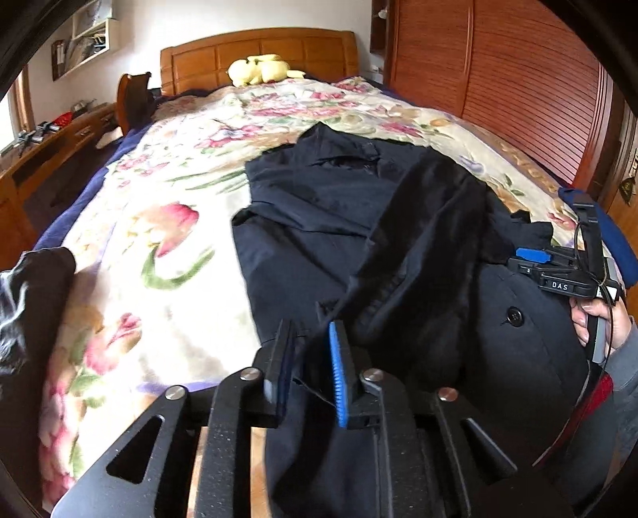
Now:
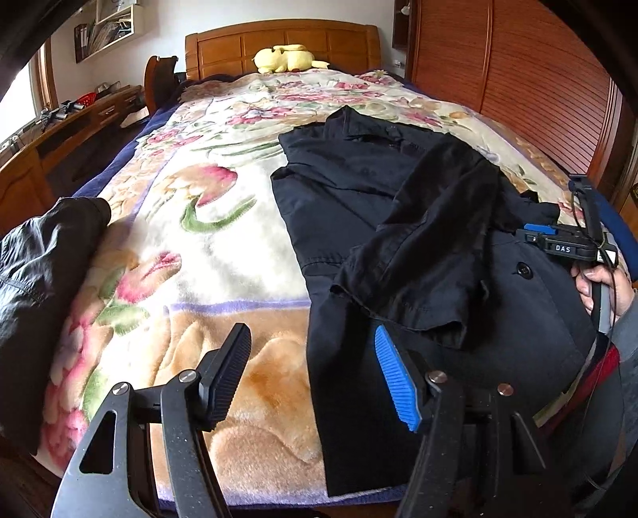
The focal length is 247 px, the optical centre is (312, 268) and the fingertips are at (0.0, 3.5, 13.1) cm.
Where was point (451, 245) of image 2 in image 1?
[434, 301]
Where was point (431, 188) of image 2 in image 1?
[410, 223]
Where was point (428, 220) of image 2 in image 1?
[408, 272]
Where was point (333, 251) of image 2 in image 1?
[295, 320]
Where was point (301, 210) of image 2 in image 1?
[260, 267]
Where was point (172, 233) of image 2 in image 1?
[133, 290]
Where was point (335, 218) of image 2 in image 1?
[297, 275]
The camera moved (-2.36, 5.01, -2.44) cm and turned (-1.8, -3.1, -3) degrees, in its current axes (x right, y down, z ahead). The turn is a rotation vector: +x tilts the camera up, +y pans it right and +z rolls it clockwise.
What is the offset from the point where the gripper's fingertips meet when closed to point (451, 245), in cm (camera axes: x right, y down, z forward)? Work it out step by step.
Match in image 1: (434, 301)
Lens distortion: too large to triangulate
Depth: about 19.9 cm
Right of the camera: about 12.7 cm
Down from the camera: about -2.1 cm
From the fingertips = (right, down, depth) - fingertips = (12.7, -2.1, 19.9) - (0.0, 3.5, 13.1) = (12.7, -5.6, 6.8) cm
Would closing now pinch that exact spot? no
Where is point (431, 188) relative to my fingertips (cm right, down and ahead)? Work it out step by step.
Match in image 1: (410, 223)
Lens distortion: too large to triangulate
Depth: about 28.2 cm
Right of the camera: about 15.4 cm
Down from the camera: about -10.3 cm
From the fingertips = (right, down, depth) - fingertips = (15.4, -10.3, 28.2) - (0.0, 3.5, 13.1) = (15.4, -13.8, 15.1) cm
Would closing now pinch that exact spot? no
